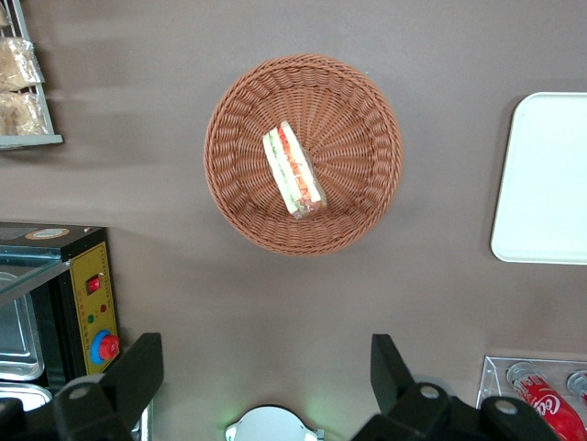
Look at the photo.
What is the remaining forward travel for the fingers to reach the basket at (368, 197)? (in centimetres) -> 40.5
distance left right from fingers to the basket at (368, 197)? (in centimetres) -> right by 12.8
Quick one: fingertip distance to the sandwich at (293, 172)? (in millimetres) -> 344
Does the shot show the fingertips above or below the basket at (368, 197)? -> below
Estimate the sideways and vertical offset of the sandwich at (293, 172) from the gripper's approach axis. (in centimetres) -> right by 1.1 / up by 7.0
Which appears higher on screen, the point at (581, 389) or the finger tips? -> the finger tips
